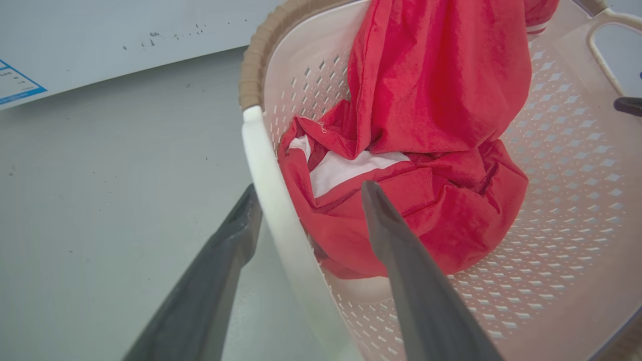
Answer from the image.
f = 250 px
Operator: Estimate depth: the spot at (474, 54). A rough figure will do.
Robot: 7 inches
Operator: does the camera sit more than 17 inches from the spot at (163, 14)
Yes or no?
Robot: No
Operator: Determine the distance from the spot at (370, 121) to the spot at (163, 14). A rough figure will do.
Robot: 8 inches
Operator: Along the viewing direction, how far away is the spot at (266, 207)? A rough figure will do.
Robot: 4 inches
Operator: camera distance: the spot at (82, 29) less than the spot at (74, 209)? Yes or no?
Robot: Yes
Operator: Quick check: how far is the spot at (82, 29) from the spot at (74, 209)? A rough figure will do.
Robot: 7 inches
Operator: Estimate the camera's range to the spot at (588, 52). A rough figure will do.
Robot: 8 inches
